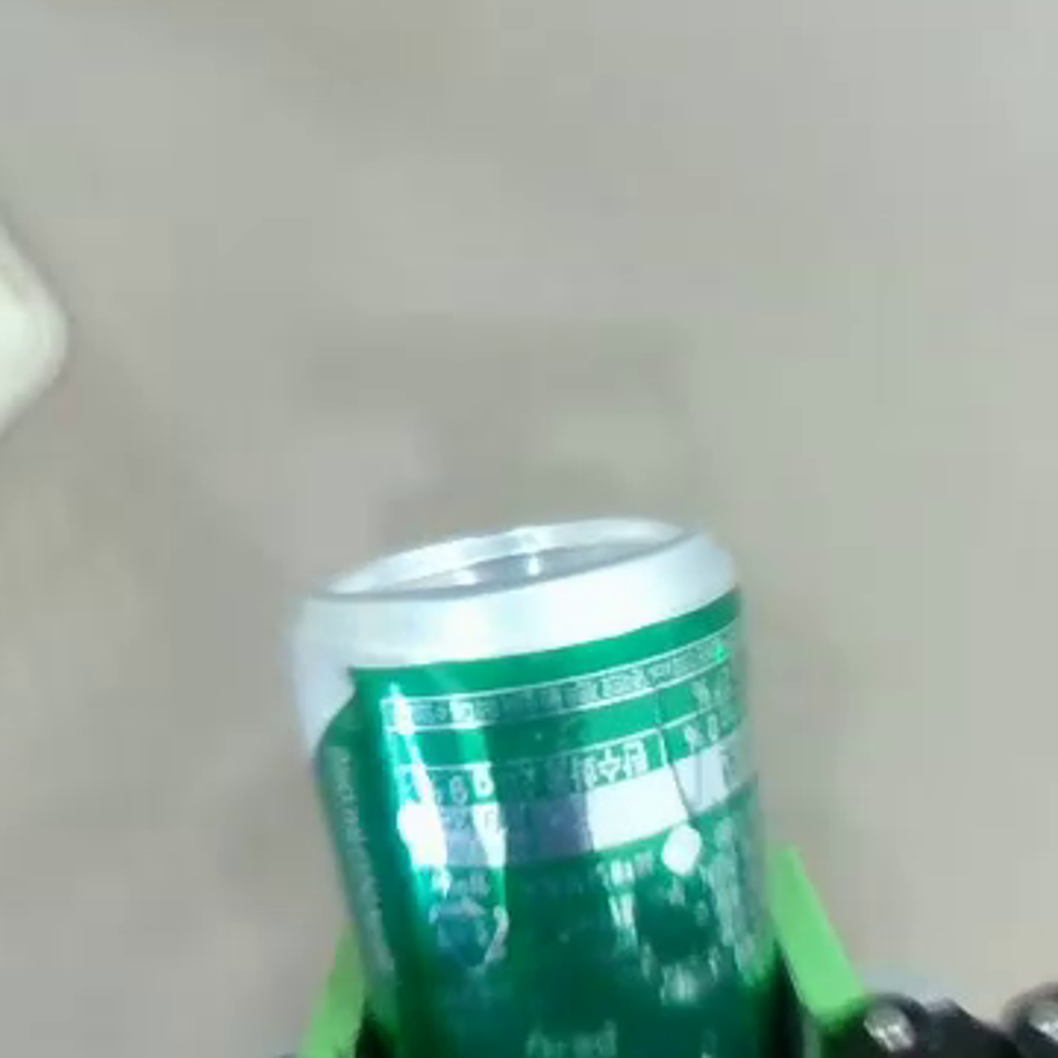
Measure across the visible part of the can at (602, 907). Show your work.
Physical size ≈ 4.5 cm
Opposite edges: (356, 932), (760, 892)
Size in pixels = √((760 - 356)² + (932 - 892)²) = 406 px
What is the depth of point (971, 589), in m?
0.258
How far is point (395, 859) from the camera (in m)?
0.108
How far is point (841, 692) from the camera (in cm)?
25.5
